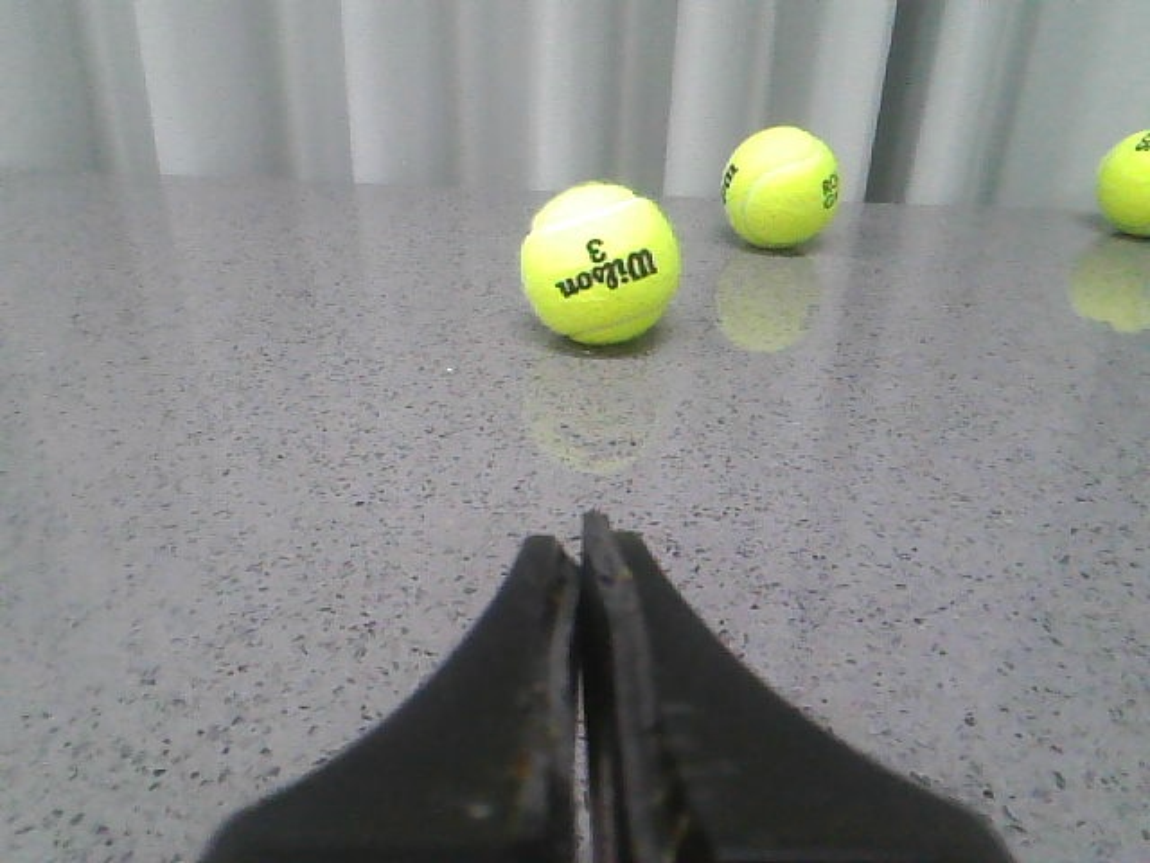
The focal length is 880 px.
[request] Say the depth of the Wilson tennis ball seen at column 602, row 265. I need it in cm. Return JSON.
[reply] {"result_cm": 34.6}
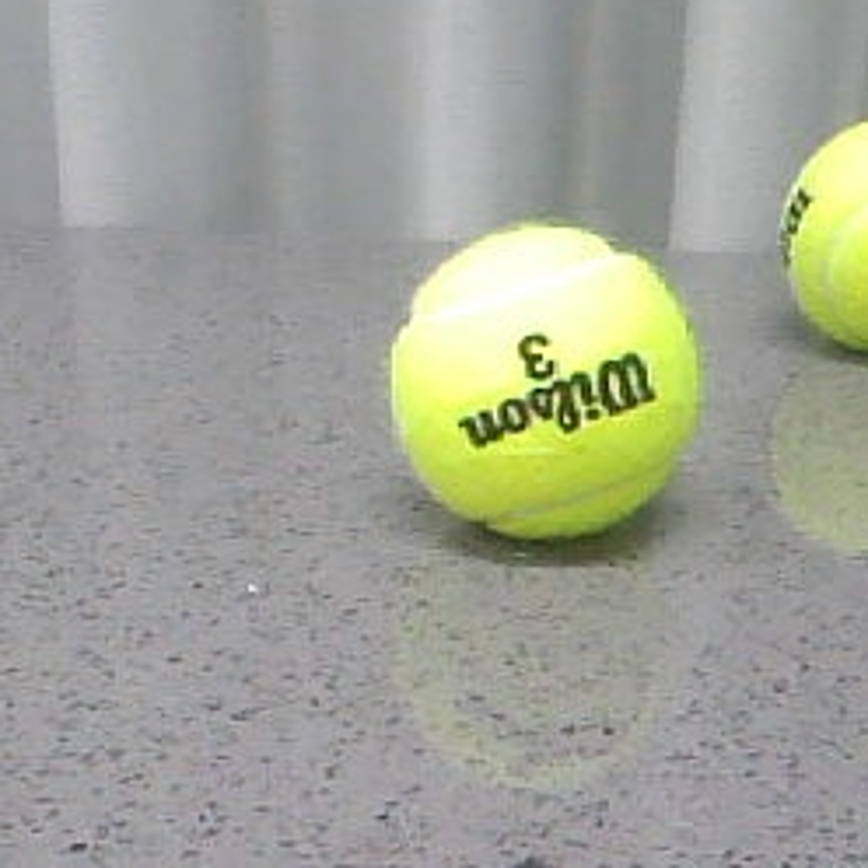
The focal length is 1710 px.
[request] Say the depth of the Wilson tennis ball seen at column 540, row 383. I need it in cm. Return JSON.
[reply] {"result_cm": 34.6}
